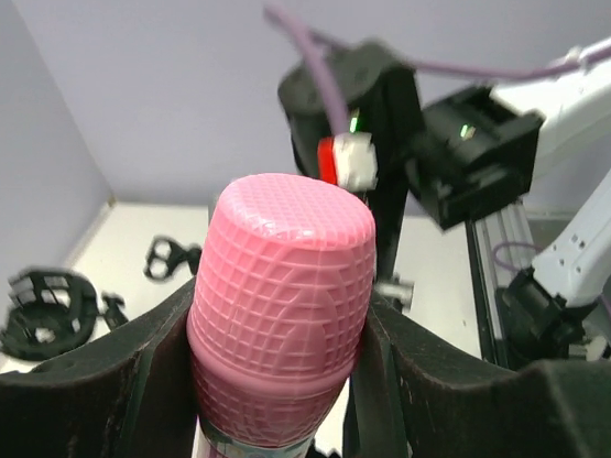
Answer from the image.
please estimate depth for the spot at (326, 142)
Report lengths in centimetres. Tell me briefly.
The spot at (326, 142) sits about 22.2 centimeters away.
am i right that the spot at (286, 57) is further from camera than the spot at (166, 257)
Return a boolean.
True
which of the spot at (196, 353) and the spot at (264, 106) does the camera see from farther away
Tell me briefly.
My answer is the spot at (264, 106).
